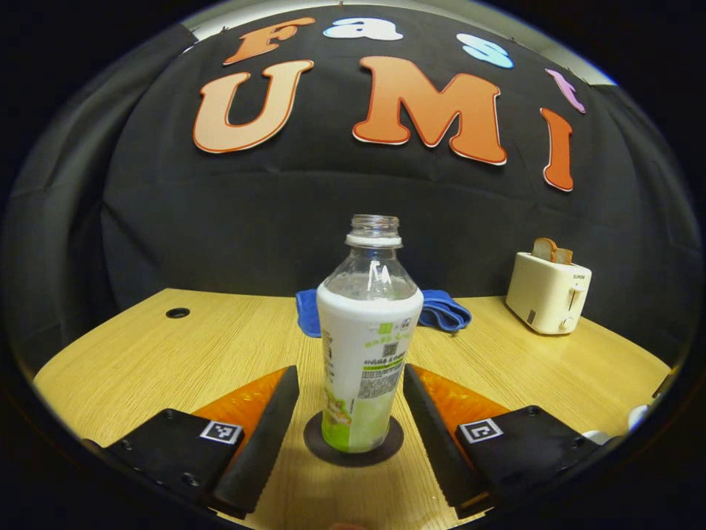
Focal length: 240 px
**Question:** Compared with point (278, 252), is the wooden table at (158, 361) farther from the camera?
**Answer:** Nope

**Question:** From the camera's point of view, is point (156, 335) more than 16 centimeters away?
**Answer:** Yep

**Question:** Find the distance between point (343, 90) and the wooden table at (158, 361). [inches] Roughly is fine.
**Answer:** 23

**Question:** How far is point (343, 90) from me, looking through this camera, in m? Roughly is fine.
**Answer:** 0.34

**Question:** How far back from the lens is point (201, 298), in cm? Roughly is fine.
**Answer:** 43

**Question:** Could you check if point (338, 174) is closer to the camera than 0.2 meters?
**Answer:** Nope

